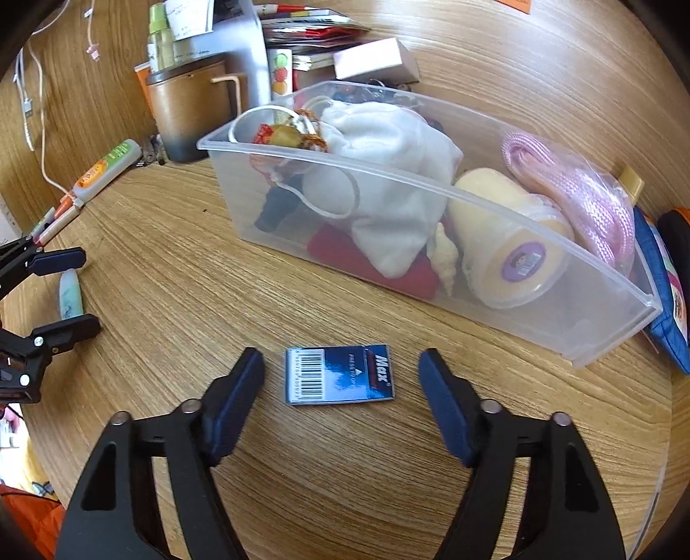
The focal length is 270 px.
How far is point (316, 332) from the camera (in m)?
0.13
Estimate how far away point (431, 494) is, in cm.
8.7
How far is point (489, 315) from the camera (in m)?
0.13
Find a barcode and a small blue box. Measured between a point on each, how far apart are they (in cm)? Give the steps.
Barcode: pixel (307, 362), depth ≈ 11.7 cm
Small blue box: pixel (331, 374), depth ≈ 11.4 cm
Difference across the image ≈ 1.2 cm
Depth difference = 11.7 - 11.4 = 0.3 cm
Distance = √(difference across the image² + depth difference²) = √(1.2² + 0.3²) = 1.2 cm
